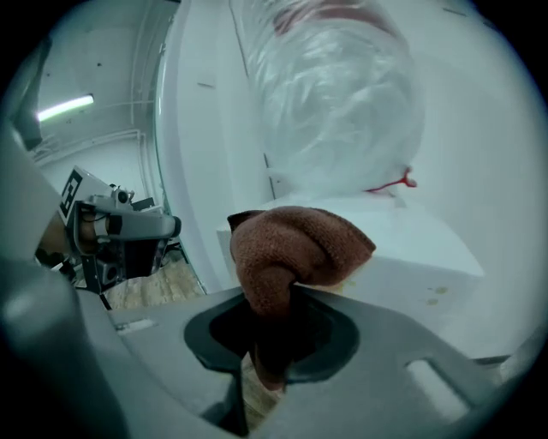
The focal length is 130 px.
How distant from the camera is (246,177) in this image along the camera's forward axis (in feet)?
1.663

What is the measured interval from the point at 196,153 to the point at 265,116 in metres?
0.315

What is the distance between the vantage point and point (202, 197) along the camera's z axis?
20.09 inches

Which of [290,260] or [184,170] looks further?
[184,170]

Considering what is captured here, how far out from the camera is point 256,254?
3.13 inches

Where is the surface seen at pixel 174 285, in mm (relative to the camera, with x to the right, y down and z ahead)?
(-1167, 766, 1191)

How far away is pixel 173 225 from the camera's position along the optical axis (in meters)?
0.117

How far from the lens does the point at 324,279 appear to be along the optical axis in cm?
8.5

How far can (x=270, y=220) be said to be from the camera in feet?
0.296

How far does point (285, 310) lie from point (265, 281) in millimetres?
28

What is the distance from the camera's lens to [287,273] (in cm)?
8.1

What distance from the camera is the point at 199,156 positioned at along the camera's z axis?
0.467 meters

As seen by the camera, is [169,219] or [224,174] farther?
[224,174]

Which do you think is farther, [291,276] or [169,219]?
[169,219]

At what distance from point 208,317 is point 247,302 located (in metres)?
0.029

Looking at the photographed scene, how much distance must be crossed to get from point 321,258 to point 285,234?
0.097 feet

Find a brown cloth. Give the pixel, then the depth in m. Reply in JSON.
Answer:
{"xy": [295, 249], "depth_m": 0.081}

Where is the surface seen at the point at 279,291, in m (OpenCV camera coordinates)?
(0.004, 0.046, 0.077)

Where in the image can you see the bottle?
[334,95]
